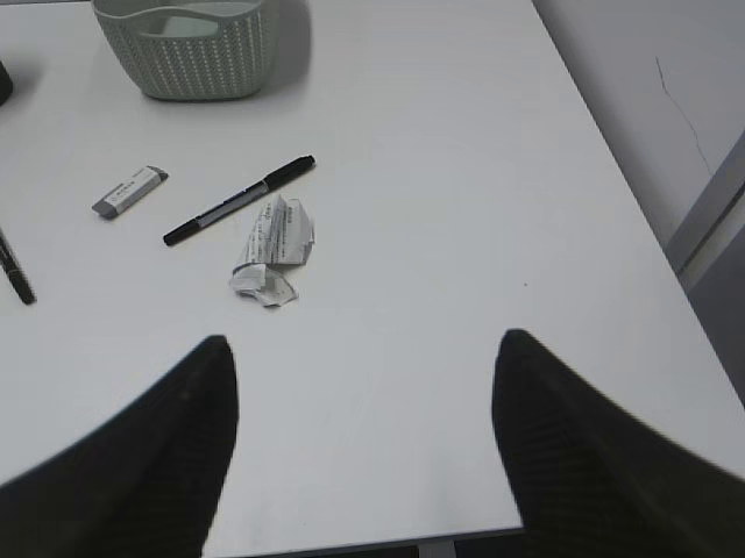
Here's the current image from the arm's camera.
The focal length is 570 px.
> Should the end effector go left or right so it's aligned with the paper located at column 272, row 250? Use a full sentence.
The lateral correction needed for the paper located at column 272, row 250 is to the left.
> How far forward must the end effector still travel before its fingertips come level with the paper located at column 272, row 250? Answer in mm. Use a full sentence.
Projected onto the approach axis, the distance from the fingertips to the paper located at column 272, row 250 comes to 265 millimetres.
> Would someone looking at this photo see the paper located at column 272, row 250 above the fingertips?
Yes.
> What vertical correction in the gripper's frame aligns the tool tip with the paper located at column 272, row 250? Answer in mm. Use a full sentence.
The gripper's vertical error to the paper located at column 272, row 250, expressed in its own frame, is 86 millimetres down.
